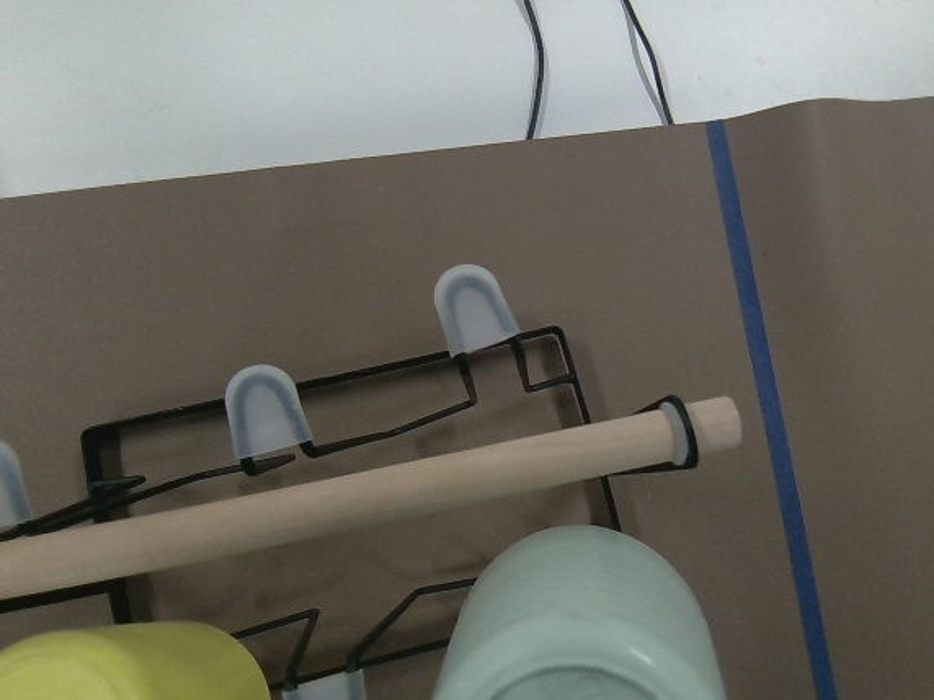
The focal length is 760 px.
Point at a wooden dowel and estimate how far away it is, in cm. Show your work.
Location: (154, 542)
Endpoints: (329, 478), (339, 529)
Size in the image = sqrt((339 - 329)^2 + (529 - 478)^2) = 52 px
Real size: about 1.3 cm
Depth = focal length * real size / size in the image = 760 * 1.3 / 52 = 19.0 cm
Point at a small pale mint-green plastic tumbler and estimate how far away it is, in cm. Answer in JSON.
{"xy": [582, 653], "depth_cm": 13.0}
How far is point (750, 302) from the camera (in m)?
0.391
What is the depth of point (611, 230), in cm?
39.2
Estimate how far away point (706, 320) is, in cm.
38.8
